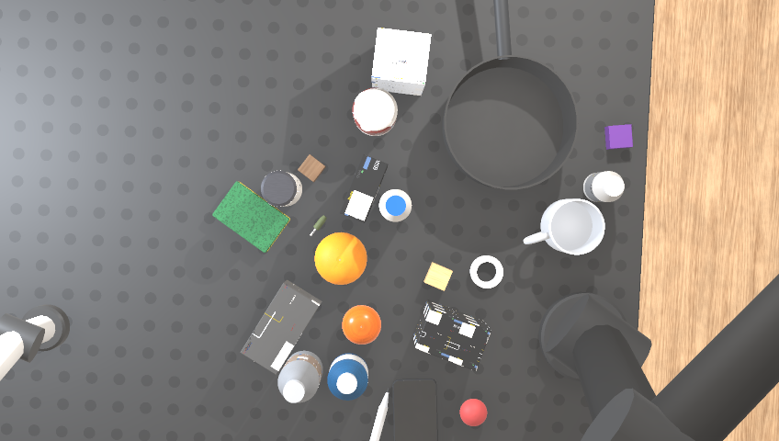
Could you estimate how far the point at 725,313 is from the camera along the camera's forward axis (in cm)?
263.4

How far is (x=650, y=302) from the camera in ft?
8.636

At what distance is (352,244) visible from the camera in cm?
186.8

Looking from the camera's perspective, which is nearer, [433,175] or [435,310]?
[435,310]

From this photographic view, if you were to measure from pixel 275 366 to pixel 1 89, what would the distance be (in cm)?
61.4

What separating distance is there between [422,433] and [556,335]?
11.23 inches

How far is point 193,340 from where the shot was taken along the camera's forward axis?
193.4 centimetres

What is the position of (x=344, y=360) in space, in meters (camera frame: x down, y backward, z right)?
(0.211, -1.848, -0.067)

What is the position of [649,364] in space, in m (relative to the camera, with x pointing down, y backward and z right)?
(0.309, -2.634, 0.560)

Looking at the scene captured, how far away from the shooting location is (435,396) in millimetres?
1930

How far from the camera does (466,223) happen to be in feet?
6.346

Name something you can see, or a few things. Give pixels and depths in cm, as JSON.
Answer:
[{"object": "mug", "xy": [570, 227], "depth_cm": 193.1}, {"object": "bottle", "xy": [395, 205], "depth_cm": 178.8}]

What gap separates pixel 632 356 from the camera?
62.68 inches

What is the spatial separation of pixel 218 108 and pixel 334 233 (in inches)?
10.76

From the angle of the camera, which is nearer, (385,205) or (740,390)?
(740,390)

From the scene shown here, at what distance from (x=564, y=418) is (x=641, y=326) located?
747 mm

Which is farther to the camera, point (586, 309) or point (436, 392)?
point (436, 392)

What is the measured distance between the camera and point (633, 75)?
6.340 ft
